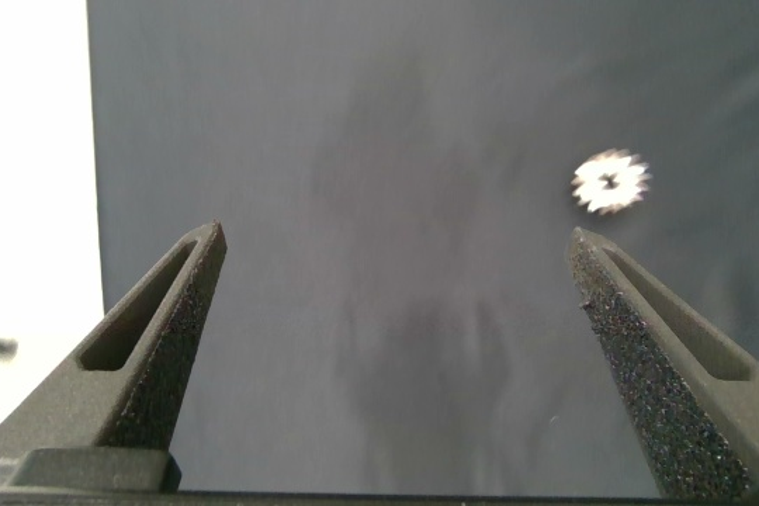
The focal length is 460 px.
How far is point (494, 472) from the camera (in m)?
0.335
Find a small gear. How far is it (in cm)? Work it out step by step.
Pixel: (609, 182)
Endpoints: (578, 197), (645, 164)
Size in pixels = √((645 − 578)² + (197 − 164)²) = 75 px
Physical size ≈ 4.9 cm
Distance = focal length × physical size / size in pixels = 460 × 4.9 / 75 = 30.1 cm
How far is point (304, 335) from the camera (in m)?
0.367
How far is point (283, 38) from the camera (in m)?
0.391
